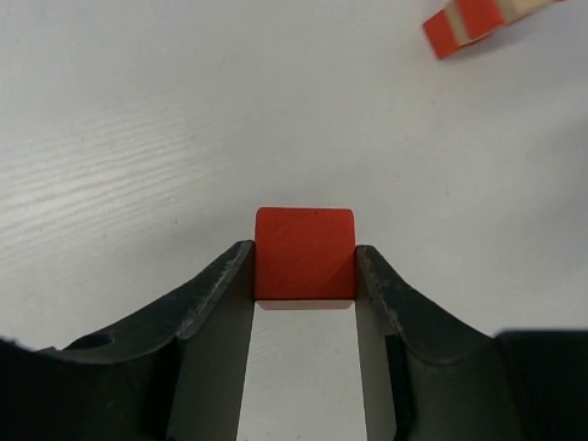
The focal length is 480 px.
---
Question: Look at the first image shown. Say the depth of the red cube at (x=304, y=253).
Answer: 0.14 m

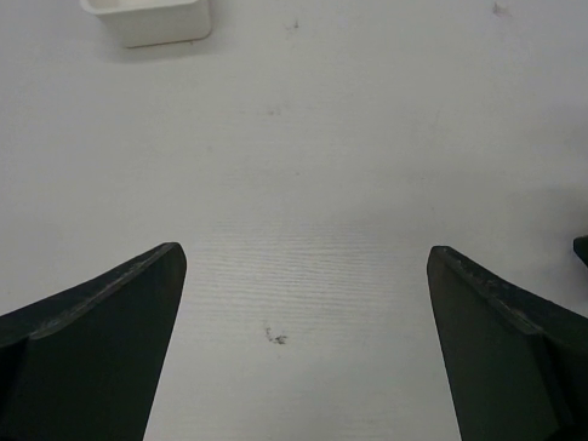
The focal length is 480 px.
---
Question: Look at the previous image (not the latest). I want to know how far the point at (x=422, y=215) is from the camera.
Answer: 0.34 m

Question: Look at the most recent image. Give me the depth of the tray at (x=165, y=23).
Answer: 0.39 m

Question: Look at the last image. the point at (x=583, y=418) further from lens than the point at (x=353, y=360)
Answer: No

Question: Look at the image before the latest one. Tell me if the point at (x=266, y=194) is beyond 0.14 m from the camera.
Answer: Yes

